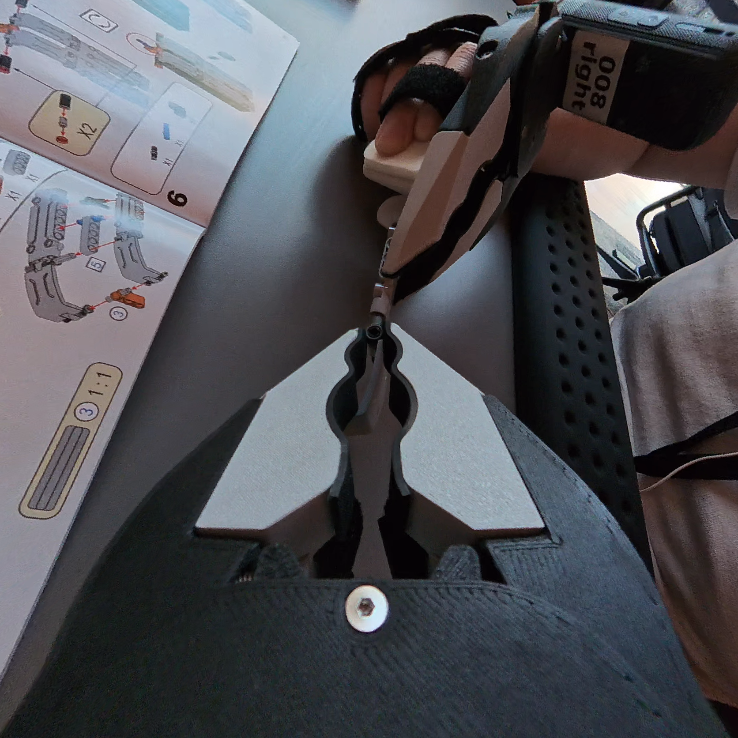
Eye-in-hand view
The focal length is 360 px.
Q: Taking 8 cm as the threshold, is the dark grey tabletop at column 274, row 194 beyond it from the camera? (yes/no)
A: yes
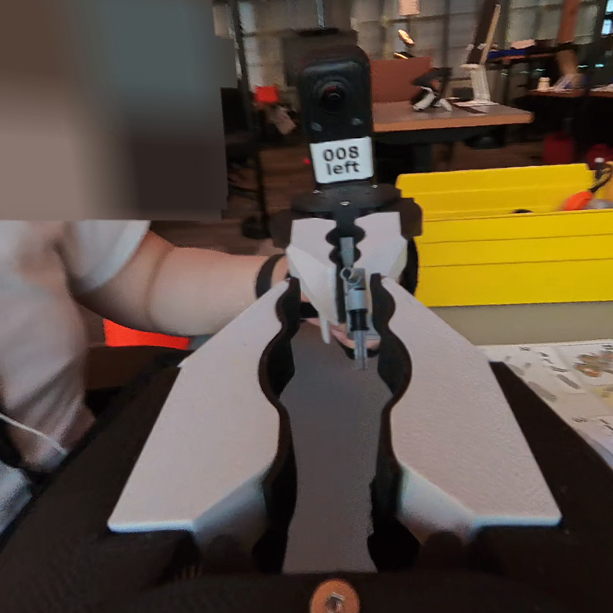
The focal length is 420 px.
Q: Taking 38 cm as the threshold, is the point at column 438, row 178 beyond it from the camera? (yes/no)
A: yes
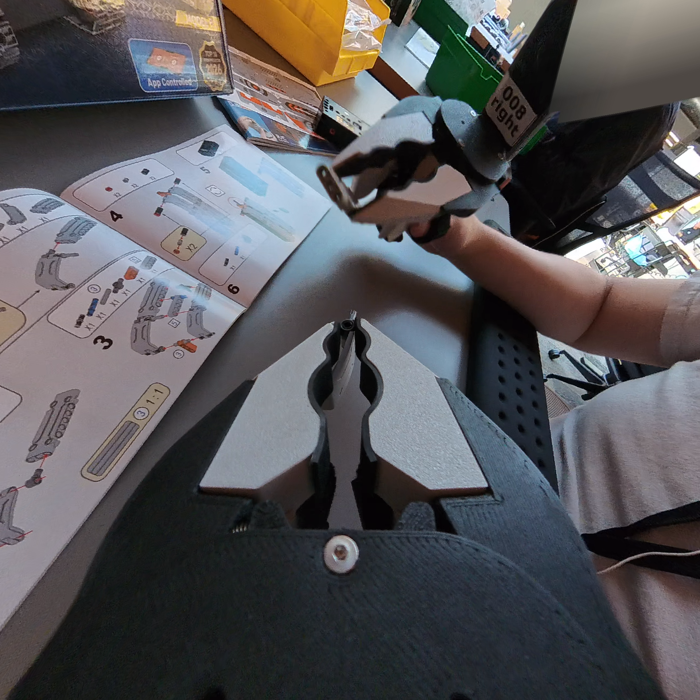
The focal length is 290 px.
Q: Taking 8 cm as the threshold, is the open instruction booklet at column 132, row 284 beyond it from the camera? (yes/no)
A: yes
